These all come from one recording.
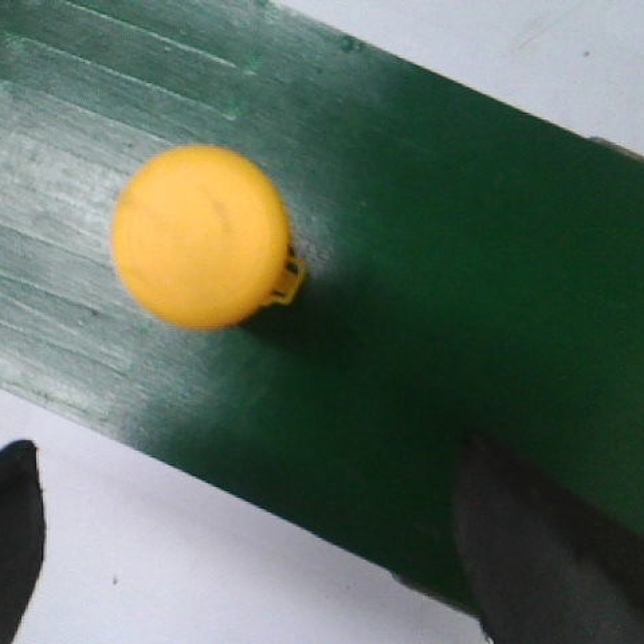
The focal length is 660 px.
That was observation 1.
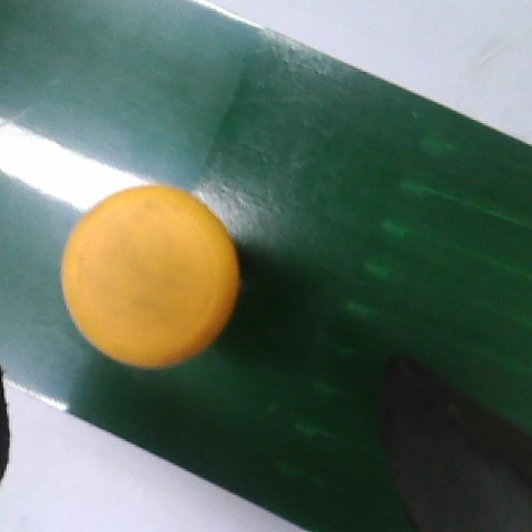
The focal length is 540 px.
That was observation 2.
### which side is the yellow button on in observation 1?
left

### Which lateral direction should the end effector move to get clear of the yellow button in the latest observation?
right

